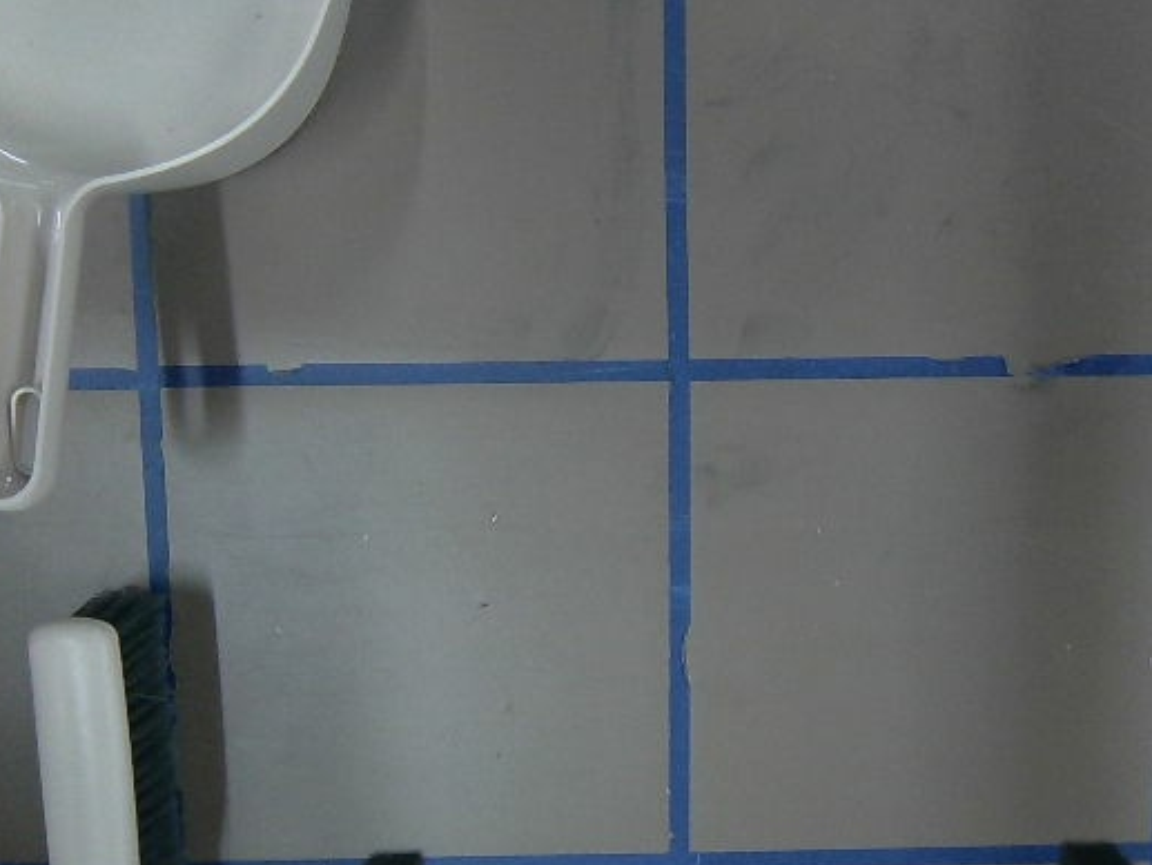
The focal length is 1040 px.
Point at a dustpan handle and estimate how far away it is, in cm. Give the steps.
Pixel: (21, 375)
Edge pixels: (7, 509), (39, 190)
Size in pixels = sqrt((39 - 7)^2 + (509 - 190)^2) = 321 px
Physical size: about 12.6 cm
Depth = focal length * physical size / size in pixels = 1040 * 12.6 / 321 = 40.8 cm
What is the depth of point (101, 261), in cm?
47.0
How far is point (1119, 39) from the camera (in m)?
0.466
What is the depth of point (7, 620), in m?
0.487
